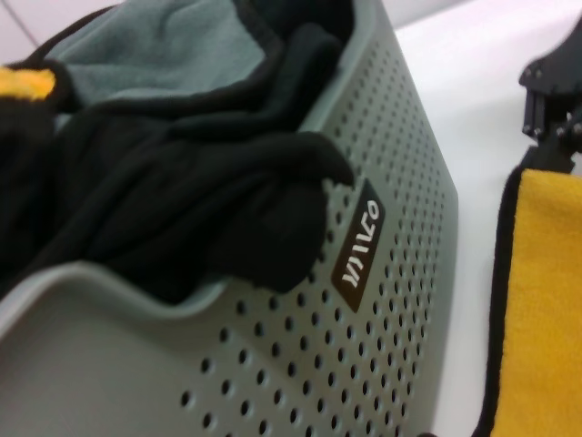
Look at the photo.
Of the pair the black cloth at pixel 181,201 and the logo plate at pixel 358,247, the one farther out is the logo plate.
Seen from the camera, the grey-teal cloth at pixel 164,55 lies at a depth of 29cm.
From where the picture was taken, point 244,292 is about 16cm away.
